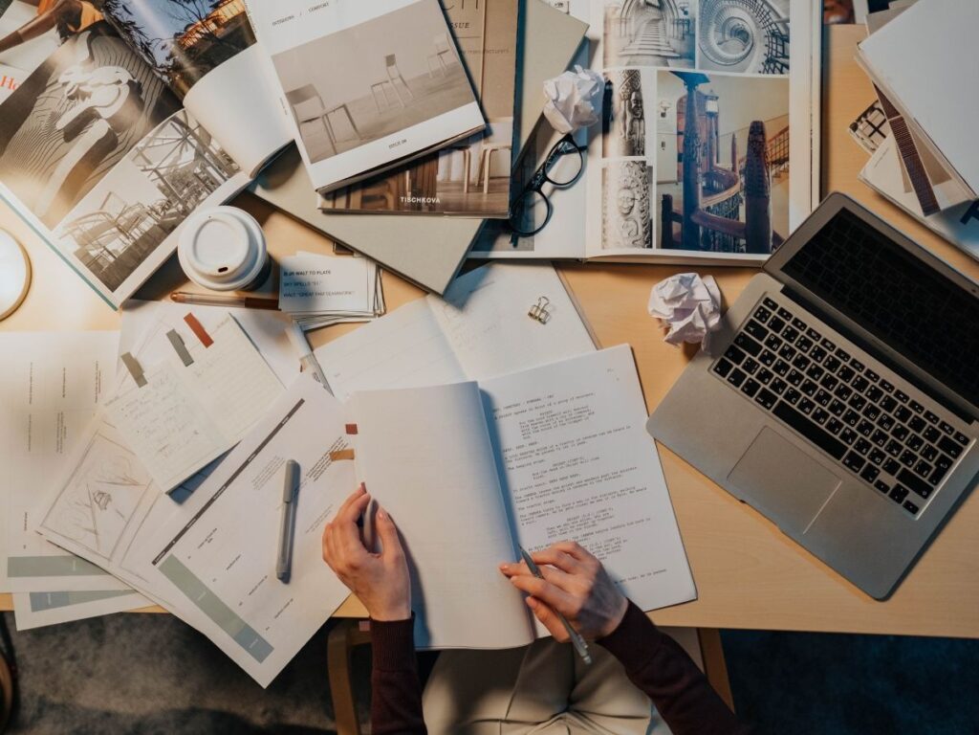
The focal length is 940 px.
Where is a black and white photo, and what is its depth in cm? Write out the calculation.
Pixel: (145, 199)
Opposite edges: (80, 263), (209, 136)
Apparent span = √((209 - 80)² + (263 - 136)²) = 181 px
Real span ≈ 20.0 cm
Depth = focal length × real span / apparent span = 940 × 20.0 / 181 = 103.9 cm
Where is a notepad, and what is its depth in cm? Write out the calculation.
Pixel: (194, 402)
Opposite edges: (135, 453), (254, 349)
Apparent span = √((254 - 135)² + (453 - 349)²) = 158 px
Real span ≈ 17.4 cm
Depth = focal length × real span / apparent span = 940 × 17.4 / 158 = 103.5 cm
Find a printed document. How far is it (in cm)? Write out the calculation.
Pixel: (521, 490)
Opposite edges: (371, 490), (664, 490)
Apparent span = 664 - 371 = 293 px
Real span ≈ 32.1 cm
Depth = focal length × real span / apparent span = 940 × 32.1 / 293 = 103.0 cm
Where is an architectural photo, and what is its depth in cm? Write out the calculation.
Pixel: (723, 162)
Opposite edges: (719, 76), (727, 252)
Apparent span = √((727 - 719)² + (252 - 76)²) = 176 px
Real span ≈ 19.8 cm
Depth = focal length × real span / apparent span = 940 × 19.8 / 176 = 105.8 cm
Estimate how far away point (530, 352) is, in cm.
105.6
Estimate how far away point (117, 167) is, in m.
1.034
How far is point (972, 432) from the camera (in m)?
1.013
